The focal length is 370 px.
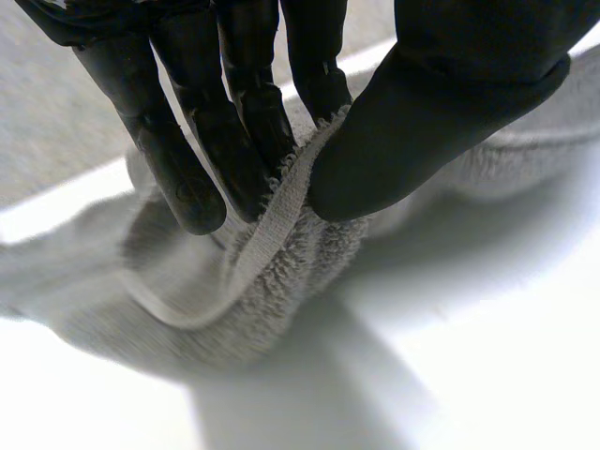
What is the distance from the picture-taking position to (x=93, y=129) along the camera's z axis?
0.59 m

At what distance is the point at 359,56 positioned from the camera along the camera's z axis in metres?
0.74

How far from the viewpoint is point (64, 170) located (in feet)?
1.95

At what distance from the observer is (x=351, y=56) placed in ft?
2.43

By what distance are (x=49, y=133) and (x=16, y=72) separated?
89 mm

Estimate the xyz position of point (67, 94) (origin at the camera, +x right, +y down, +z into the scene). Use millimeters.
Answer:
(-359, -206, 560)

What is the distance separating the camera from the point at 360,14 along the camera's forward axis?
703 millimetres

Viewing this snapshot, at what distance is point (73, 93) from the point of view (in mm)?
563

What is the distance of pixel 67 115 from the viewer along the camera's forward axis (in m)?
0.57

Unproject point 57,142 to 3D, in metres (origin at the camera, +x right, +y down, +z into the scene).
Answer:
(-0.385, -0.135, 0.577)

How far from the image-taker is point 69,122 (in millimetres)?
574

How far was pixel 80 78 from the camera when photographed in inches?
22.07

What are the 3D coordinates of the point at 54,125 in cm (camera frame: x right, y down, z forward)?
(-38.3, -16.0, 56.7)
